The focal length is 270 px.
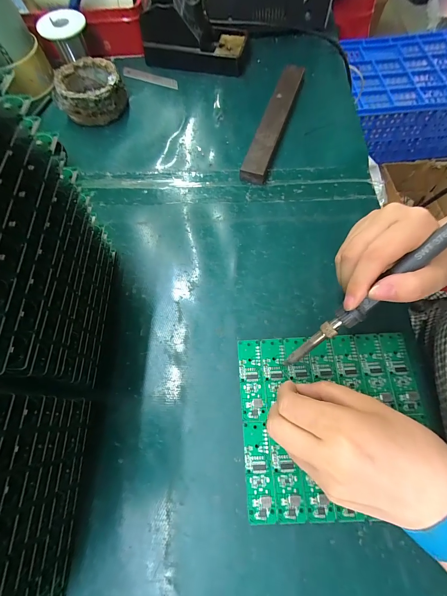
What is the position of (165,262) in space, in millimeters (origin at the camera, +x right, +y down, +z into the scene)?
(-64, -40, 299)

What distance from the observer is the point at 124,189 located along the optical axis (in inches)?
13.16

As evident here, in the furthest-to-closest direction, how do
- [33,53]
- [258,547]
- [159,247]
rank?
[33,53] > [159,247] > [258,547]

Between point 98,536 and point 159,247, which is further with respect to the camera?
point 159,247

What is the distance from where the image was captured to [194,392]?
247mm

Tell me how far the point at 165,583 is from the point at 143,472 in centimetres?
7.3

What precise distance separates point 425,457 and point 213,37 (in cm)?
56.8

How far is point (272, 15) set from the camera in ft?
1.35

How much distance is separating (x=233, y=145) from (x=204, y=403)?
319 millimetres

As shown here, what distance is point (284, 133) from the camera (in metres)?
0.36

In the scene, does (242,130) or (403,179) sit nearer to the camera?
(242,130)

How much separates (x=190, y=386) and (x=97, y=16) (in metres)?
0.51

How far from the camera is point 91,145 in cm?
37.0

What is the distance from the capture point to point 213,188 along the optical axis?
33.3 cm

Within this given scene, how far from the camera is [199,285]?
288 mm

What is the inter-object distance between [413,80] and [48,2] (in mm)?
1072

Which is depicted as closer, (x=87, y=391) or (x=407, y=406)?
(x=407, y=406)

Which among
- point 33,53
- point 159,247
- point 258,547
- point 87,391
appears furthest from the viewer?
point 33,53

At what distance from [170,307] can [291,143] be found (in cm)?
26.7

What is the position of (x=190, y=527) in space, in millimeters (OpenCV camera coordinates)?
(-26, 178, 210)

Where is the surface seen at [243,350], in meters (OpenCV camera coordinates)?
(0.019, 0.048, 0.250)

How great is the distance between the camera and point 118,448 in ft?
0.76

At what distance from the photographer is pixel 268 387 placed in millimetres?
237
